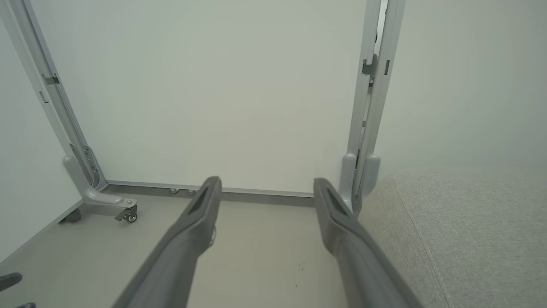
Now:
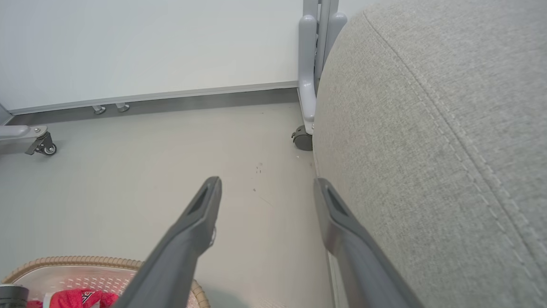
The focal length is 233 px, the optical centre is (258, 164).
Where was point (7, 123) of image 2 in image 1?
[102, 189]
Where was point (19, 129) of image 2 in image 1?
[116, 198]
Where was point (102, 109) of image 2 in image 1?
[176, 190]
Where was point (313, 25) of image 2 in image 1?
[354, 160]
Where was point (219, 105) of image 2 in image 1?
[269, 203]
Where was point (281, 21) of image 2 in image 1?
[328, 155]
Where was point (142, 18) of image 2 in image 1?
[229, 140]
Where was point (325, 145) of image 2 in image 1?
hidden
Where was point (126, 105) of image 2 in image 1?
[195, 190]
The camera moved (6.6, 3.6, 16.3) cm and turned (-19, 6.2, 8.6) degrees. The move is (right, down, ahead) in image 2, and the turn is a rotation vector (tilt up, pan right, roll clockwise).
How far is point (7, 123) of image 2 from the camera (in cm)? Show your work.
Same point in image 1: (102, 189)
Lens distortion: too large to triangulate
Depth ≈ 72.9 cm
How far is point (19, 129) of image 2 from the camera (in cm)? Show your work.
Same point in image 1: (116, 198)
Lens distortion: too large to triangulate
Depth ≈ 62.9 cm
